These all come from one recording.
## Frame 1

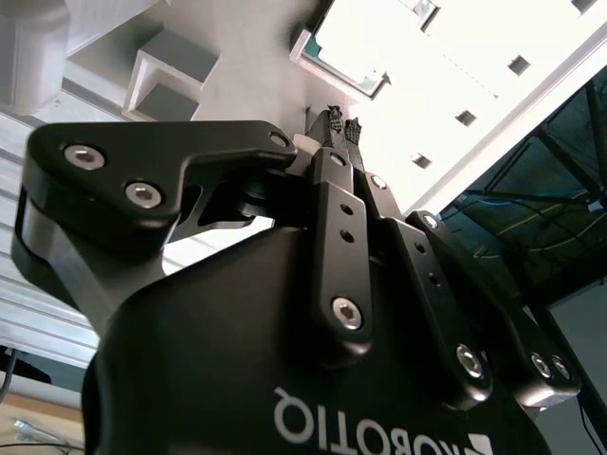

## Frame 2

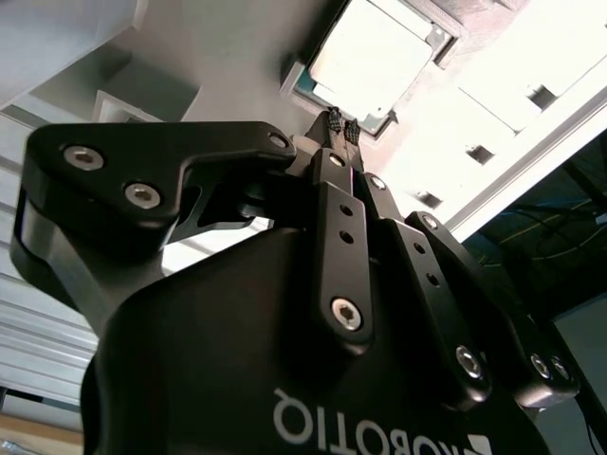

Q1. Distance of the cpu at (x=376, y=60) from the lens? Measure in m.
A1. About 0.16 m

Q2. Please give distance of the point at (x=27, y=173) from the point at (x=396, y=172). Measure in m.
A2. About 0.19 m

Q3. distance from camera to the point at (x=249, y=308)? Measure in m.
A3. About 0.07 m

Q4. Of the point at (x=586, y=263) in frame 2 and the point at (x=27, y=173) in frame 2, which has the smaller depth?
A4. The point at (x=27, y=173) in frame 2

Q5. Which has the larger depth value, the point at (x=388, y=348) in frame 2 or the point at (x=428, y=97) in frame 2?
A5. The point at (x=428, y=97) in frame 2

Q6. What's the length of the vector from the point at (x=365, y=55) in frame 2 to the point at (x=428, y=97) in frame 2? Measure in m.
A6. About 0.05 m

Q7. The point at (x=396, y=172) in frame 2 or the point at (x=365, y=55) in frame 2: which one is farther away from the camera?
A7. The point at (x=396, y=172) in frame 2

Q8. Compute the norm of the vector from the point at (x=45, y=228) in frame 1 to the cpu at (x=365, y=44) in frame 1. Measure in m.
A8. About 0.18 m

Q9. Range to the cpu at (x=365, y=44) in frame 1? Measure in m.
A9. About 0.20 m

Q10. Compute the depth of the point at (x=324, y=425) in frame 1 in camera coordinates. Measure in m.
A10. About 0.06 m

